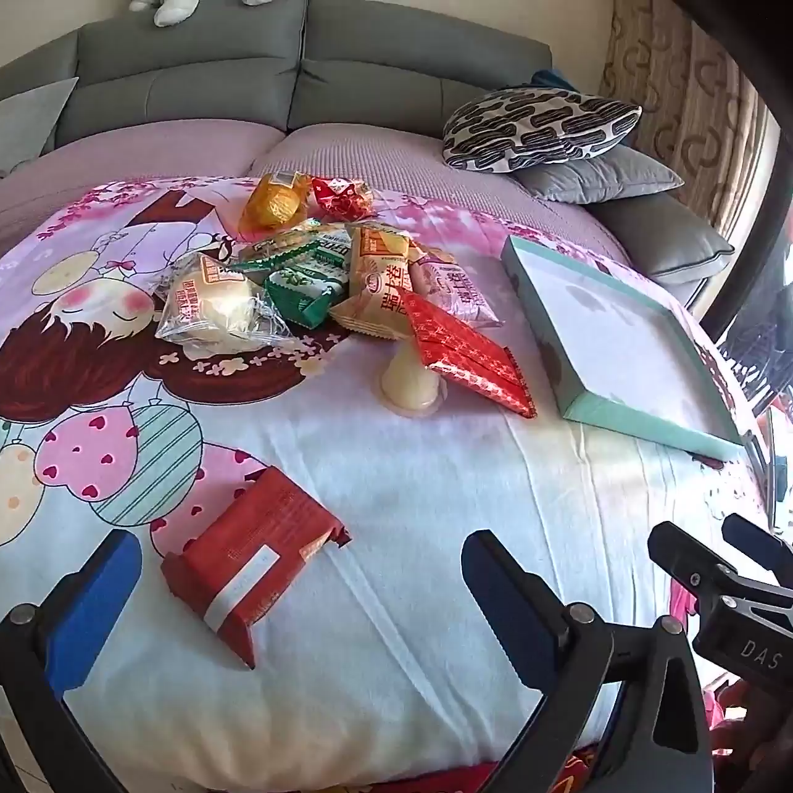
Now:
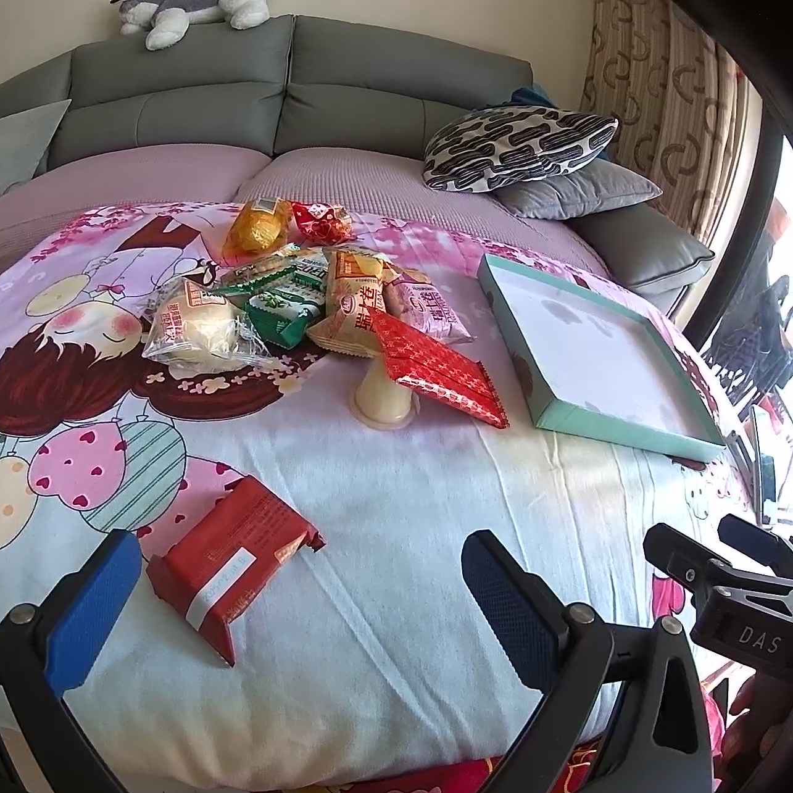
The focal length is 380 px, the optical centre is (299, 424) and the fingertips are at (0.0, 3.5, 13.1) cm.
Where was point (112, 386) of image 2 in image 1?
[123, 368]
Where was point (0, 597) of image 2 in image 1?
[6, 594]
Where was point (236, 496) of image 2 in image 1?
[258, 489]
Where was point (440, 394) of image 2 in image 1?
[472, 381]
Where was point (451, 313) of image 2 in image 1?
[479, 296]
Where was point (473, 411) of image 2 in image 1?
[503, 399]
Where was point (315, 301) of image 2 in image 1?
[338, 279]
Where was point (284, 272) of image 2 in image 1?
[306, 248]
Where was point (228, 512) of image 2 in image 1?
[250, 506]
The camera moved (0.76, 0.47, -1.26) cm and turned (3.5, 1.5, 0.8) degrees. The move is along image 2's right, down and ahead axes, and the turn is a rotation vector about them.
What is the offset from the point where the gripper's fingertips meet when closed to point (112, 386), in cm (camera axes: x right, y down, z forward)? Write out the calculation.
Match in image 1: (123, 368)
Lens distortion: too large to triangulate
Depth by eye ≈ 23.6 cm
Right of the camera ≈ -12.8 cm
Down from the camera ≈ -2.6 cm
Offset = (right, down, depth) − fingertips = (-12.8, -2.6, 23.6) − (0.0, 3.5, 13.1) = (-12.8, -6.1, 10.5) cm
If I closed now, would that point be between the fingertips? no
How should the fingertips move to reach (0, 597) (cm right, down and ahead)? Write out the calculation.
Match in image 1: (6, 594)
Lens distortion: noticeable, but triangulation still works here
Without the rotation = (6, 594) rotated by (-3.5, -1.5, -0.8) degrees = (-17, 631)
Parallax in y = 631 − 597 = 34 px
Pixels from centre = 631 − 424 = 207 px
Depth = (focal length × move down − pixels from centre × move ahead) ÷ parallax = (380 × 0.47 − 207 × (-1.26)) ÷ 34 = (178.6 − (-260.82)) ÷ 34 = 439.42 ÷ 34 = 12.9 cm
Right of the camera ≈ -14.7 cm
Down from the camera ≈ 8.5 cm
Offset = (right, down, depth) − fingertips = (-14.7, 8.5, 12.9) − (0.0, 3.5, 13.1) = (-14.7, 5.0, -0.2) cm
If I closed now, would that point be between the fingertips? no
